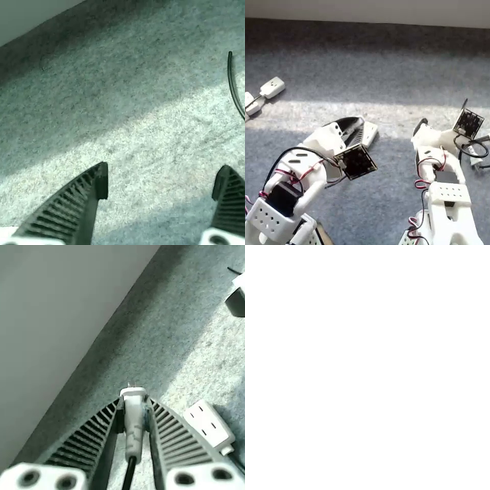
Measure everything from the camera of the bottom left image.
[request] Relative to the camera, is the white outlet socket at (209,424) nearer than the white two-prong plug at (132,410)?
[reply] No.
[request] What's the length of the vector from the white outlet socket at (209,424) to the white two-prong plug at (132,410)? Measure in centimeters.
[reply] 13.4 cm.
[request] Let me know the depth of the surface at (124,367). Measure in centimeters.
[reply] 39.3 cm.
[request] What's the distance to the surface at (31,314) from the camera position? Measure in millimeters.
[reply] 426 mm.
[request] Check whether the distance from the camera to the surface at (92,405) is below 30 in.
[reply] Yes.
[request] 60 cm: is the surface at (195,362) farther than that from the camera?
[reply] No.
